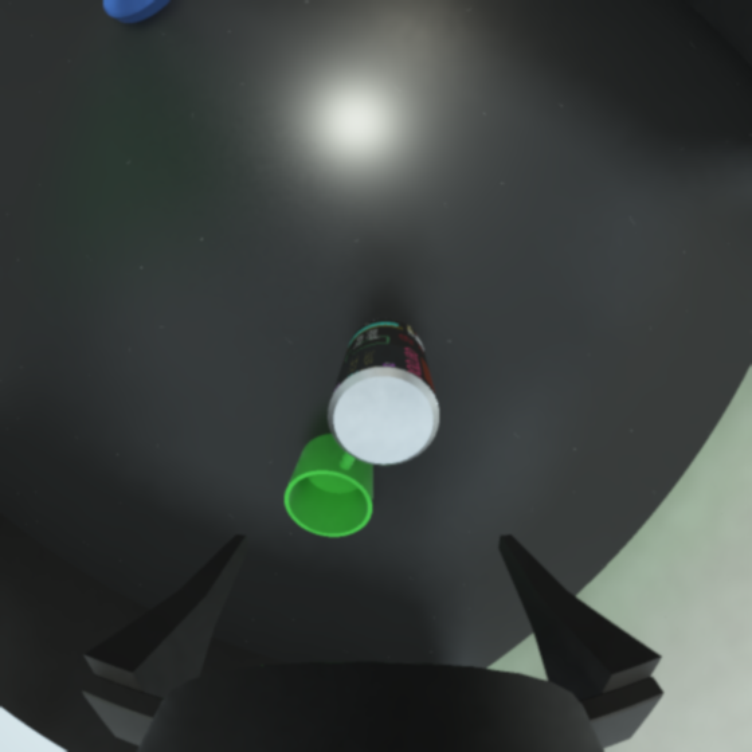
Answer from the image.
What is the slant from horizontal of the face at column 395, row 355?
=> 90°
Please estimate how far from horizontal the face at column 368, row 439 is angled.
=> 0°
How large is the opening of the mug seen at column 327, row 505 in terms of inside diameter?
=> 0.07 meters
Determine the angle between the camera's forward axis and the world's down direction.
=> 22°
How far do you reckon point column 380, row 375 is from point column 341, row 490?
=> 0.22 meters
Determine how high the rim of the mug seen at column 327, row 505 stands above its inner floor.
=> 0.06 meters
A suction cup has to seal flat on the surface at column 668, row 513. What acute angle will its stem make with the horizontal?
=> 0°
